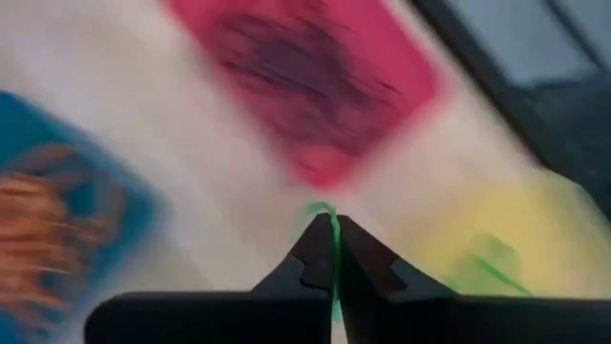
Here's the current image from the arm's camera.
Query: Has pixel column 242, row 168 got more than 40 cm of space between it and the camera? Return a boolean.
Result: false
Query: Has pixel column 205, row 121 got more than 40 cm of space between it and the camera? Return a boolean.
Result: false
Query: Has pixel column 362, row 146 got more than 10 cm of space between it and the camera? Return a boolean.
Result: true
